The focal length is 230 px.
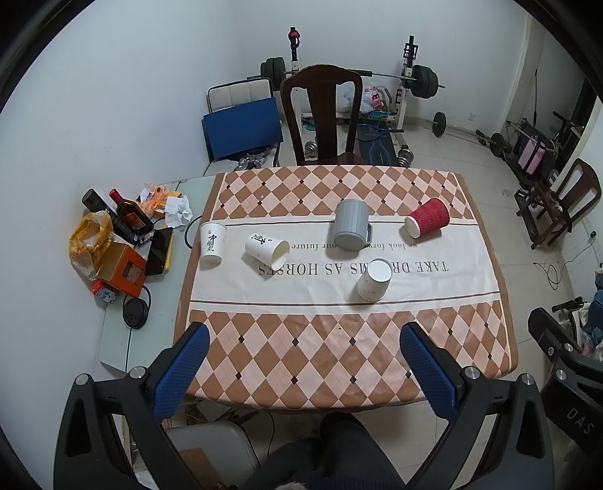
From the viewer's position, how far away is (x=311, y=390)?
1.321 feet

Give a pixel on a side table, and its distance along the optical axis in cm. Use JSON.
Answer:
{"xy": [158, 302], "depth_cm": 51.7}

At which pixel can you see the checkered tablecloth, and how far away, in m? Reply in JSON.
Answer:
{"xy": [339, 351], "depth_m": 0.440}

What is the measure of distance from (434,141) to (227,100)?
6.699 ft

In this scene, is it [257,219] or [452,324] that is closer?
[452,324]

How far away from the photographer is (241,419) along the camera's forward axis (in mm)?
839

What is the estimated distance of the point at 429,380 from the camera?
7.5 centimetres

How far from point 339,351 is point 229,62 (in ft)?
6.388

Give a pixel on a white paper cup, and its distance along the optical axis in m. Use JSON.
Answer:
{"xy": [212, 245], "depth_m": 0.523}

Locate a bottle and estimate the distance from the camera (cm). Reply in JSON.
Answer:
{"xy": [130, 213], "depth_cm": 54.6}

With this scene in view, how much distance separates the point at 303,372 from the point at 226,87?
144.5 cm

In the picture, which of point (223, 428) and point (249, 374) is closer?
point (249, 374)

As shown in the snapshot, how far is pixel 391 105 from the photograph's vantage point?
174.1 centimetres

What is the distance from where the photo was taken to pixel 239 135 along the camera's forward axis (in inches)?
46.25

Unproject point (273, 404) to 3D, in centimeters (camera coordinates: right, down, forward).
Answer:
(-6.1, 29.8, 39.2)

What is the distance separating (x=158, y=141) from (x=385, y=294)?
982 millimetres

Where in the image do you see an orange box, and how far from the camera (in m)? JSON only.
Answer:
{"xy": [123, 270], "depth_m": 0.462}

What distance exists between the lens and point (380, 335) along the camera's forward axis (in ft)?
1.470

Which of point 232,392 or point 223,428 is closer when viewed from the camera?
point 232,392

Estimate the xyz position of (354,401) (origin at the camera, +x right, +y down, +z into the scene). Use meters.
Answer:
(0.101, 0.290, 0.384)

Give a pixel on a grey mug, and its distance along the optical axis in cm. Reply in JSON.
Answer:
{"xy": [351, 226], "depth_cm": 49.5}

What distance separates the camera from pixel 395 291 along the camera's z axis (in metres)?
0.493

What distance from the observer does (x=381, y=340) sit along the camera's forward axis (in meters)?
0.443
